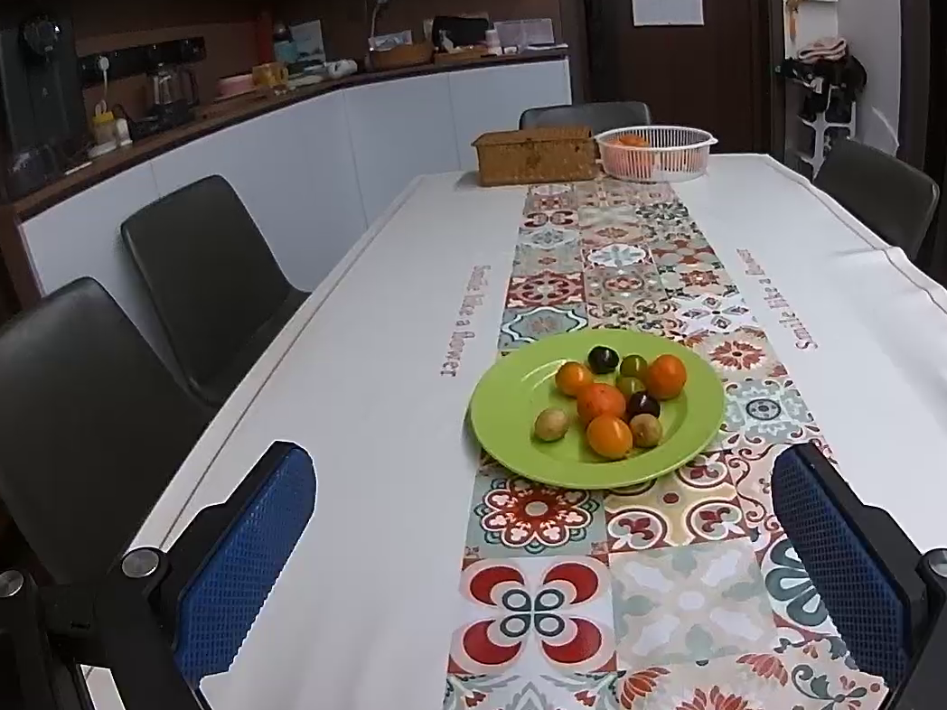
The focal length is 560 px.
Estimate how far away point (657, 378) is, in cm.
47.0
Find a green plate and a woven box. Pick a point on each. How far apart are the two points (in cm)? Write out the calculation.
Green plate: at (516, 390), depth ≈ 50.7 cm
Woven box: at (537, 154), depth ≈ 116.4 cm
Offset across the image ≈ 38.2 cm
Depth offset = 116.4 - 50.7 = 65.7 cm
Total distance = √(offset across the image² + depth offset²) = √(38.2² + 65.7²) = 76.0 cm
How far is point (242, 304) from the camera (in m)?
1.100
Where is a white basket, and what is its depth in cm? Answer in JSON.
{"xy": [677, 154], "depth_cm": 108.1}
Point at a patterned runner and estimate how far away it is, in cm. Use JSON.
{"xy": [651, 679], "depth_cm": 25.5}
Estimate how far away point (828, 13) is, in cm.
205.4
